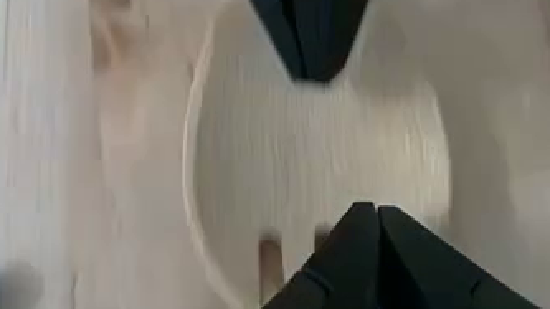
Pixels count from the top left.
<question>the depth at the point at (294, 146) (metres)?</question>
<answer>It's about 0.131 m away.</answer>
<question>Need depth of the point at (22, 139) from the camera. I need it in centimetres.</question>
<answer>14.8 cm or so.</answer>
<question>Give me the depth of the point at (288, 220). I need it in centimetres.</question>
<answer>I'd estimate 12.5 cm.</answer>
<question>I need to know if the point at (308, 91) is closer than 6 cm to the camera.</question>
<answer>no</answer>
